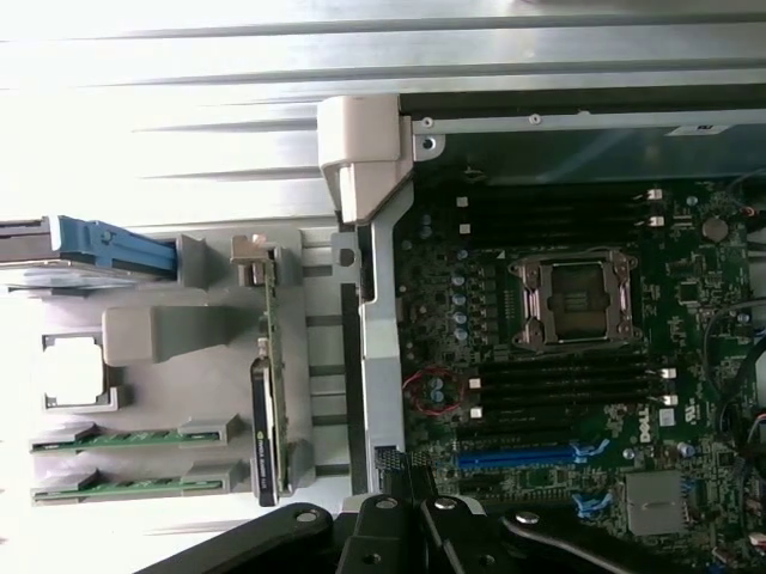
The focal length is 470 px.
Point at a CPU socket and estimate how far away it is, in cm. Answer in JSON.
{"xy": [576, 292], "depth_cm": 36.3}
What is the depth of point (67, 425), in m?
0.361
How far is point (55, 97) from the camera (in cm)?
37.7
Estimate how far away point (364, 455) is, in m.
0.362
